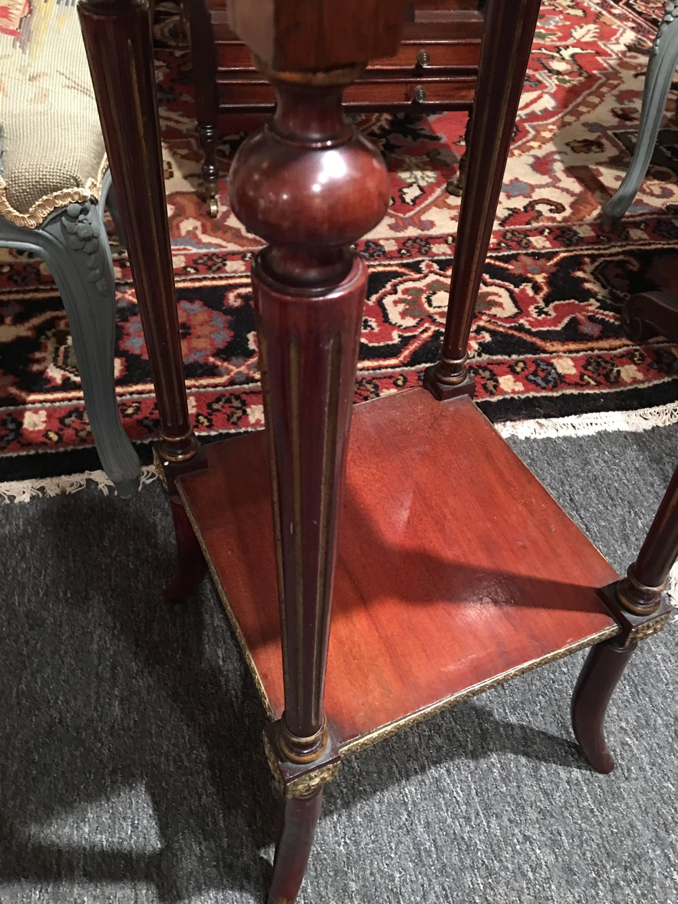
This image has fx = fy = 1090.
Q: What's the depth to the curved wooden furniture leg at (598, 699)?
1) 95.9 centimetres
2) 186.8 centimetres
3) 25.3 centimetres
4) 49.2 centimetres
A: 1) 95.9 centimetres
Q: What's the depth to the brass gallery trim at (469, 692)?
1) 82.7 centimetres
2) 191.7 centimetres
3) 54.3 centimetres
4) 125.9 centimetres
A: 1) 82.7 centimetres
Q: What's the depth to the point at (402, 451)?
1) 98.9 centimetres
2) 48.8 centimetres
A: 1) 98.9 centimetres
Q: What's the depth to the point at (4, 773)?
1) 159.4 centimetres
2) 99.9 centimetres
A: 2) 99.9 centimetres
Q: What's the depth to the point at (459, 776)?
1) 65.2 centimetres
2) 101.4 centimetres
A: 2) 101.4 centimetres
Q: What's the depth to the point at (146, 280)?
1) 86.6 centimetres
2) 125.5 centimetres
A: 1) 86.6 centimetres
